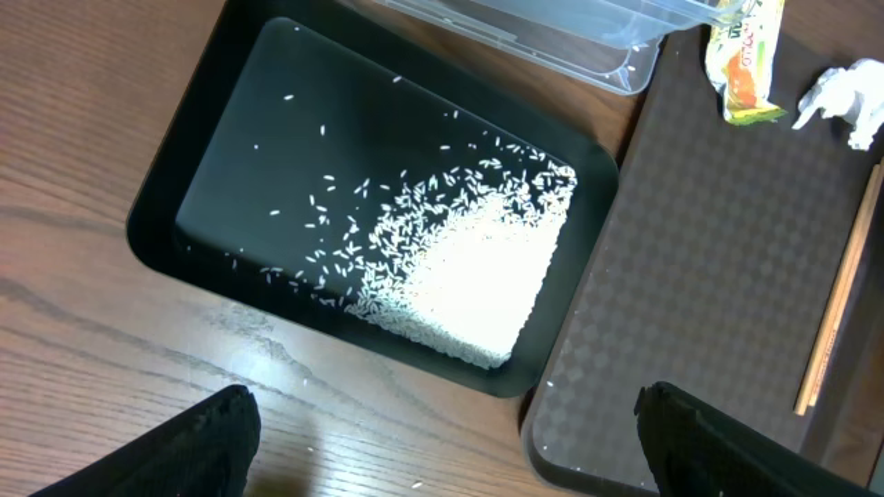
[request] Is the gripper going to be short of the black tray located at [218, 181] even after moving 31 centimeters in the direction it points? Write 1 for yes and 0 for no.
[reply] 0
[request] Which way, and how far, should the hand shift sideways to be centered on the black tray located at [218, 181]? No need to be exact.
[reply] Best guess: 15 centimeters to the left.
